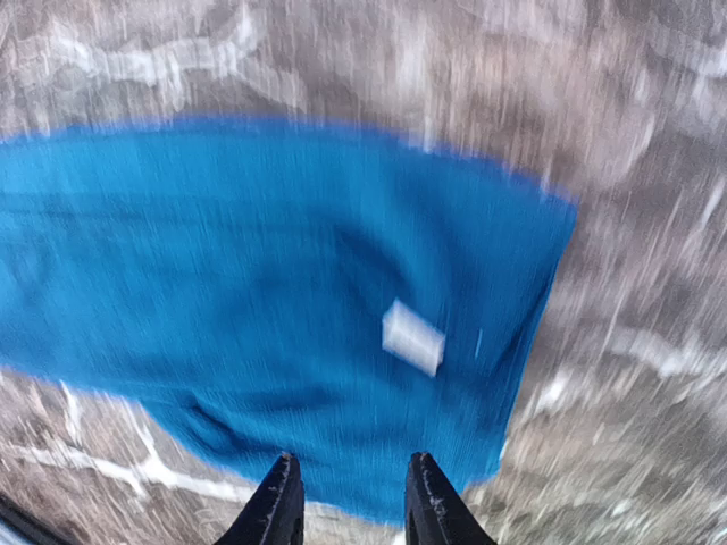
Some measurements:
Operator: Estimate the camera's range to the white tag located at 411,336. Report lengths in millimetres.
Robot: 154 mm
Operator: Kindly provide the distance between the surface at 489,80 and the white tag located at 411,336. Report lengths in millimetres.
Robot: 114 mm
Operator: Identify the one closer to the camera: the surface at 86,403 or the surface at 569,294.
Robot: the surface at 569,294
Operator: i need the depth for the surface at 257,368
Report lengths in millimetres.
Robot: 162 mm
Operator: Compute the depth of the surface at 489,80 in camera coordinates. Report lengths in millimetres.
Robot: 146 mm
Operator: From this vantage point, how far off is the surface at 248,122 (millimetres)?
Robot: 159 mm
